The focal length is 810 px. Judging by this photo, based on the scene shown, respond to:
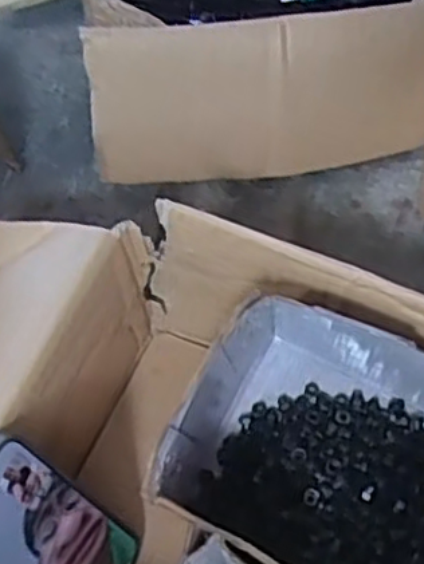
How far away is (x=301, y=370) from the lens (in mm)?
559

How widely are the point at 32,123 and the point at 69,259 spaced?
28.2 cm

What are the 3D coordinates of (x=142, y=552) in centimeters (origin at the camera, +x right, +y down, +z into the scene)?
(-4.2, 16.8, 52.0)

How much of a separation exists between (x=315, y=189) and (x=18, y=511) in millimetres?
371

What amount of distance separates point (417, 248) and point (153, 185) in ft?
0.744

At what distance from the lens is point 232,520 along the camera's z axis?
50.3 cm

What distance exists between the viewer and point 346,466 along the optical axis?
1.703 ft

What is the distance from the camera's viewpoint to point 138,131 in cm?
65.9

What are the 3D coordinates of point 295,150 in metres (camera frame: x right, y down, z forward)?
(0.071, -0.112, 0.681)

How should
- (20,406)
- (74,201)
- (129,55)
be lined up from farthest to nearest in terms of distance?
1. (74,201)
2. (129,55)
3. (20,406)

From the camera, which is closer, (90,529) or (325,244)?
(90,529)

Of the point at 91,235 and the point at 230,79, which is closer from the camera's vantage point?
the point at 91,235

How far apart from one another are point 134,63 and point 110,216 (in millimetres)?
131

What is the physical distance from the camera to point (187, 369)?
0.598m

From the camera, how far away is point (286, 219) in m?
0.677

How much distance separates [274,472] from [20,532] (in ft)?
0.526

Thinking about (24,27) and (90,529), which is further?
(24,27)

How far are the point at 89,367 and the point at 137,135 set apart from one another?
0.742 ft

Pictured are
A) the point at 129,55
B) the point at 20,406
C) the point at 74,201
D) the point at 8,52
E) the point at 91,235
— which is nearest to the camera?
the point at 20,406

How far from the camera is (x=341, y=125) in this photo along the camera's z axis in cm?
67.6

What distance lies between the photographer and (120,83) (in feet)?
2.079

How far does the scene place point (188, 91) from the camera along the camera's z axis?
640 mm

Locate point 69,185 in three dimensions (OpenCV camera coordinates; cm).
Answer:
(-12.2, -8.3, 69.9)
